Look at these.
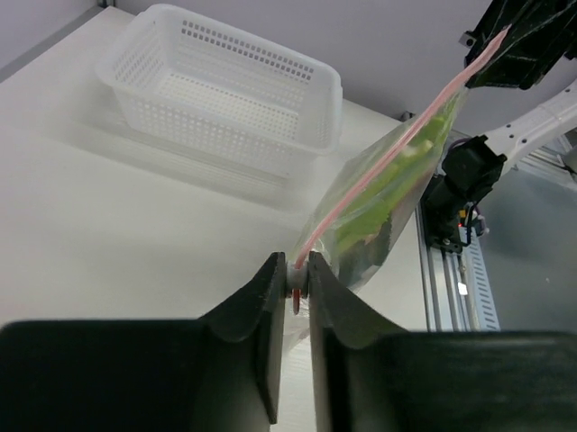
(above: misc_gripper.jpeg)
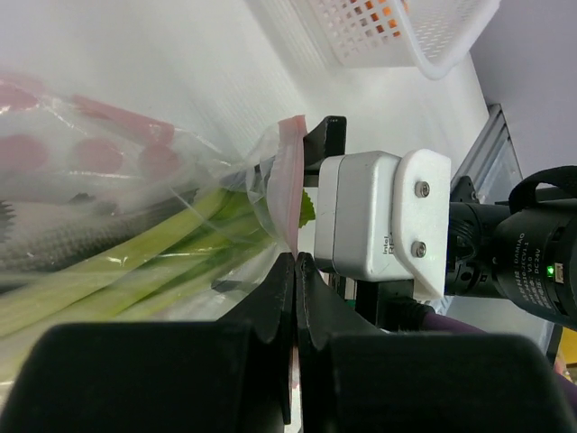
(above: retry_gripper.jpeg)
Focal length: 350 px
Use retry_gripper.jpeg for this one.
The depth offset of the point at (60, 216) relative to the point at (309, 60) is -133 mm.
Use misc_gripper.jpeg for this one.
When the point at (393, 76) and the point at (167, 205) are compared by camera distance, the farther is the point at (393, 76).
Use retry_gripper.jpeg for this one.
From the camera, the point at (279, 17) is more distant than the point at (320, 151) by 148 mm.
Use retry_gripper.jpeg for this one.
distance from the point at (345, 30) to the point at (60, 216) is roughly 284 mm
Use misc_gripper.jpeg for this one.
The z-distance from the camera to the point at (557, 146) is 1034 mm.
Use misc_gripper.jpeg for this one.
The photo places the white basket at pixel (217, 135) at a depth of 507 mm.
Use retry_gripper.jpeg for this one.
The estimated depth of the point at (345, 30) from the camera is 328 mm.
